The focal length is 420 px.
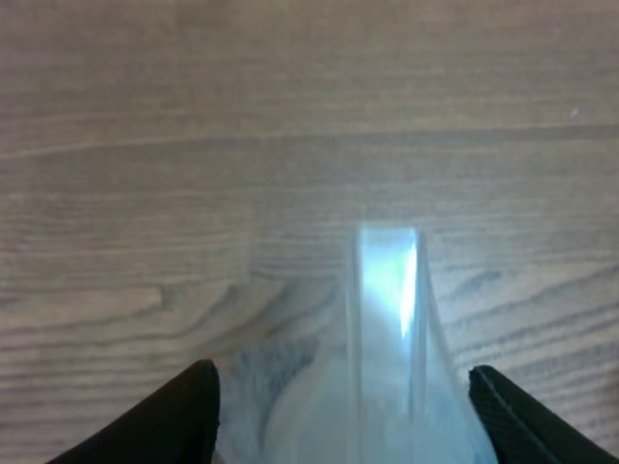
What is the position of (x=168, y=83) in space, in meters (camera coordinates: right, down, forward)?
(-0.088, -0.094, 0.271)

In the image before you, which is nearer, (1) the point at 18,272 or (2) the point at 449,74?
(1) the point at 18,272

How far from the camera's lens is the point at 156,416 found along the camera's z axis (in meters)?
0.070

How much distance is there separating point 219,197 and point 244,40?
4.42 inches

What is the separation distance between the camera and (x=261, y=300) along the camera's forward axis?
227 mm

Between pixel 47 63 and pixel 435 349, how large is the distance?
0.958 ft

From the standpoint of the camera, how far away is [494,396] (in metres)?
0.076

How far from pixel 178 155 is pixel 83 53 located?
9.9 cm

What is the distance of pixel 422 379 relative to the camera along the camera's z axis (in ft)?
0.693

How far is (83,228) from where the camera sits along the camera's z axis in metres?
0.243

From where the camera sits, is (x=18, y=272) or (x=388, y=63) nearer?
(x=18, y=272)

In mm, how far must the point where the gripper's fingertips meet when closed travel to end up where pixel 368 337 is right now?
128

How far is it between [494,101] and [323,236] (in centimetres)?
14.5

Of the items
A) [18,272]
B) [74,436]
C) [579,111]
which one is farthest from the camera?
[579,111]

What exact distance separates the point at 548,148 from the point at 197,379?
0.253 metres

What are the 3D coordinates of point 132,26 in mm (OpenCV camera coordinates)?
(-116, -135, 286)

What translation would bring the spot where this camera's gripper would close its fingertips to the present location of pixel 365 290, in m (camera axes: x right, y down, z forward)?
(0.023, -0.002, 0.132)

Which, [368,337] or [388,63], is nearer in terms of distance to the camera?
[368,337]

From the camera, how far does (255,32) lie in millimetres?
282

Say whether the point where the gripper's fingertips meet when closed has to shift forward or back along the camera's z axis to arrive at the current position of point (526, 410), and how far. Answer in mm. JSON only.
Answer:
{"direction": "back", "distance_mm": 28}

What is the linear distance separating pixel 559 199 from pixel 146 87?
0.264 meters

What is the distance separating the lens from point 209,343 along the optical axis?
0.221 meters

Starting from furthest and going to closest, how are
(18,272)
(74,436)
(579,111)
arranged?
(579,111), (18,272), (74,436)

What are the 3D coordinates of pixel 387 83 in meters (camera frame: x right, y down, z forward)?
(0.051, -0.097, 0.268)

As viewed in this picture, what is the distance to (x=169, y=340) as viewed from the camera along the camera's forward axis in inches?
8.75

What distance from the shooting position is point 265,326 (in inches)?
8.77

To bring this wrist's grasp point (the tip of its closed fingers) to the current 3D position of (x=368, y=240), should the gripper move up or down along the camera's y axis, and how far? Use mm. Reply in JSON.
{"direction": "up", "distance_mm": 29}
